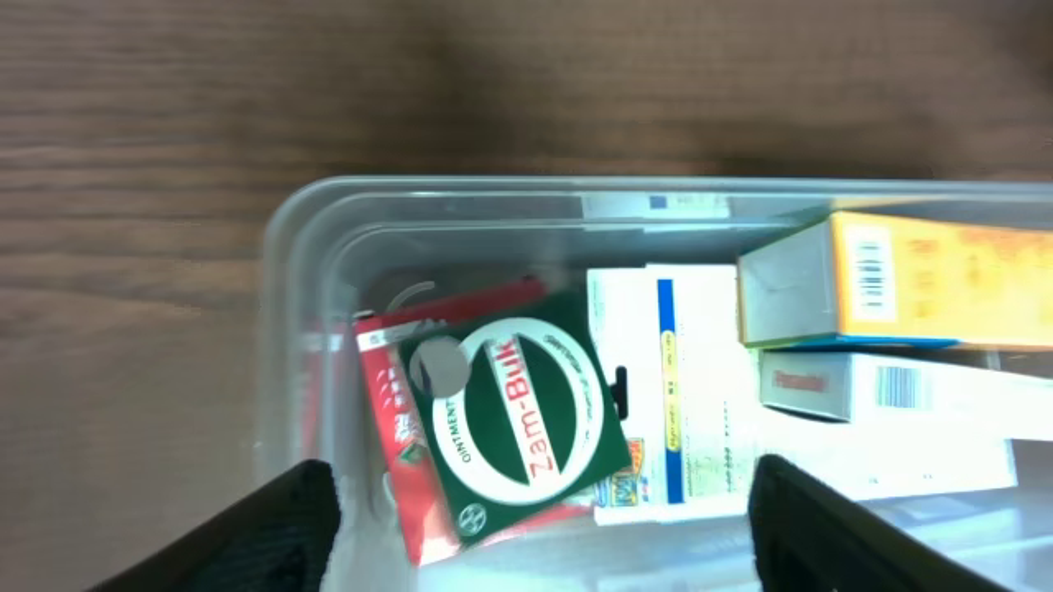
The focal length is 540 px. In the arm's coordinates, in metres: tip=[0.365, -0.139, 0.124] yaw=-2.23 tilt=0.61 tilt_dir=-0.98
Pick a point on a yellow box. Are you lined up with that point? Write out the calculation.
Yellow box: at (876, 280)
Going straight down, the gripper lands at: (474, 431)
Error right in the image ≈ 0.122 m
Error up in the image ≈ 0.048 m
Image right, in the arm's axes = (cos(yaw), sin(yaw)) = (cos(-2.23), sin(-2.23)) = (-0.612, -0.790)
Image up, in the arm's axes = (-sin(yaw), cos(yaw)) = (0.790, -0.612)
Move = error right · image right + error up · image up = 0.122 · (-0.612, -0.790) + 0.048 · (0.790, -0.612) = (-0.037, -0.126) m
New position = tip + move = (0.365, -0.139) + (-0.037, -0.126) = (0.328, -0.265) m
Distance to move = √((-0.037)² + (-0.126)²) = 0.131 m
Lined up (within 0.02 m)? 0.131 ≥ 0.02, so no
